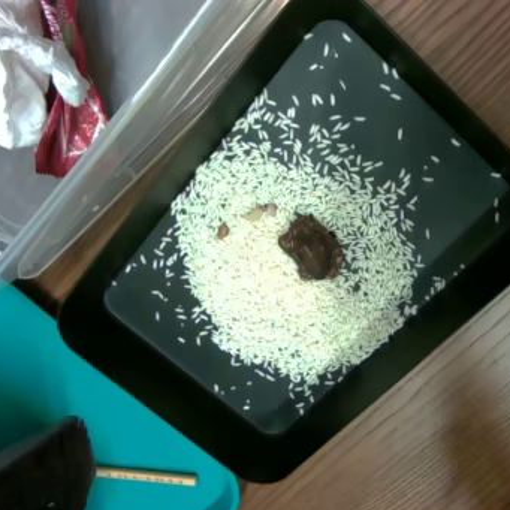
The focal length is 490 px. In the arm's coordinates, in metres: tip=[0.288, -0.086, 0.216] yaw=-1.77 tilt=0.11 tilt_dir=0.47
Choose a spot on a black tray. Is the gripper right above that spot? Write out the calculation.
Black tray: at (260, 438)
Going straight down, the gripper lands at: (347, 203)
Offset right in the image ≈ -0.060 m
Offset up in the image ≈ -0.181 m
Image right, in the arm's axes = (cos(yaw), sin(yaw)) = (cos(-1.77), sin(-1.77)) = (-0.198, -0.980)
Image up, in the arm's axes = (-sin(yaw), cos(yaw)) = (0.980, -0.198)
Move = offset right · image right + offset up · image up = -0.060 · (-0.198, -0.980) + (-0.181) · (0.980, -0.198) = (-0.165, 0.095) m
New position = tip + move = (0.288, -0.086) + (-0.165, 0.095) = (0.123, 0.009) m
Length of the move = √((-0.165)² + 0.095²) = 0.190 m
Lined up (within 0.02 m)? 0.190 ≥ 0.02, so no
